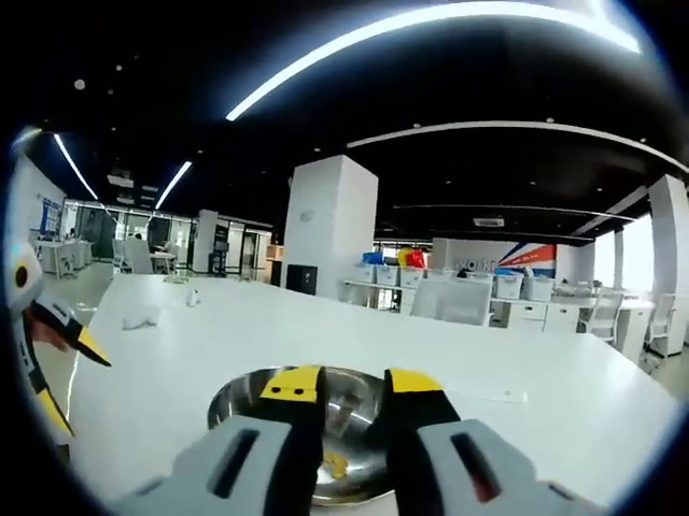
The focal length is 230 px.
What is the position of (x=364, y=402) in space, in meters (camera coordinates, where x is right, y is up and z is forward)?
(0.010, -0.154, 0.207)

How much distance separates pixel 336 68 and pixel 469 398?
99.07 inches

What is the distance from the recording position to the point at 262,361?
41.9 cm

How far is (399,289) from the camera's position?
2434 mm

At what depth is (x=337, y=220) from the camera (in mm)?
3037

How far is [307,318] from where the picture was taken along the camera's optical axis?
840 millimetres

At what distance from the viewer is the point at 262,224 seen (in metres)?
5.611

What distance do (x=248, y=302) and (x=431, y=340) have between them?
79.0 centimetres

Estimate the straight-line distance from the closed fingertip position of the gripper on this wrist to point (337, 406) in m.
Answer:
0.140

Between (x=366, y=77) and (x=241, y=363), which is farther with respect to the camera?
(x=366, y=77)

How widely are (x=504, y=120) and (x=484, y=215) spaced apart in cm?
383.4

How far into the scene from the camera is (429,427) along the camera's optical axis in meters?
0.054

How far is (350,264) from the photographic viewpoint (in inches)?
129.83

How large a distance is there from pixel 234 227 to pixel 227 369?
6509 mm

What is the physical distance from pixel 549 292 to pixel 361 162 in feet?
10.830

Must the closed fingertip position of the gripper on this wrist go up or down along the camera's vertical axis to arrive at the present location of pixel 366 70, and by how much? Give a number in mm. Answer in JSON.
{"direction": "up", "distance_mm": 1885}

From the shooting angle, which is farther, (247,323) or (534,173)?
(534,173)

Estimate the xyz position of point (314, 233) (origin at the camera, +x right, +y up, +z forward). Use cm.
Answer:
(-57.0, 35.0, 317.5)

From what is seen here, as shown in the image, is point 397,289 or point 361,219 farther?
point 361,219

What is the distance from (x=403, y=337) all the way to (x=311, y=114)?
9.017 ft

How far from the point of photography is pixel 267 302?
102.7cm

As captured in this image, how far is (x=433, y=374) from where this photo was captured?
428mm

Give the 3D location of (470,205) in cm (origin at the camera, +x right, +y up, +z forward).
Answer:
(266.3, 121.3, 464.9)

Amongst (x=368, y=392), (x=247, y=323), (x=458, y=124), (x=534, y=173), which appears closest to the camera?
(x=368, y=392)

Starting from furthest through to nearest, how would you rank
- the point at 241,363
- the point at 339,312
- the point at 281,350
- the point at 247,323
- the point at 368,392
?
the point at 339,312, the point at 247,323, the point at 281,350, the point at 241,363, the point at 368,392

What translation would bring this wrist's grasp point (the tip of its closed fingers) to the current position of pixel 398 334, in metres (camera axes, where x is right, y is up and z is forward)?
(0.137, -0.204, 0.602)

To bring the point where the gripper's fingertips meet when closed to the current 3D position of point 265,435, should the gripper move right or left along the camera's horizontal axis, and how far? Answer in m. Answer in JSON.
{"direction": "left", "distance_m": 0.036}
